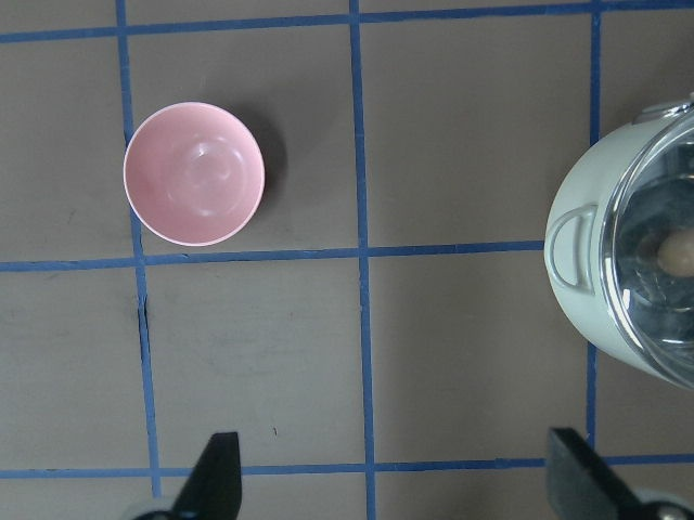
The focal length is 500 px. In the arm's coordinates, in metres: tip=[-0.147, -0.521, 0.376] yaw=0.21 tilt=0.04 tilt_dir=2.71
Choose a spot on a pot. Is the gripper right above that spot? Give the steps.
Pot: at (627, 194)
Where the gripper would land: (374, 287)
Gap right in the picture ~ 0.194 m
Gap up in the picture ~ 0.090 m
Picture right, in the arm's axes = (cos(yaw), sin(yaw)) = (cos(0.21), sin(0.21)) = (0.978, 0.208)
Picture up, in the arm's axes = (-sin(yaw), cos(yaw)) = (-0.208, 0.978)
Move = gap right * picture right + gap up * picture up = 0.194 * (0.978, 0.208) + 0.090 * (-0.208, 0.978) = (0.171, 0.128) m
New position = tip + move = (-0.147, -0.521) + (0.171, 0.128) = (0.024, -0.393) m
Distance to move = sqrt(0.171**2 + 0.128**2) = 0.214 m
Lined up (within 0.02 m)? 0.214 >= 0.02, so no
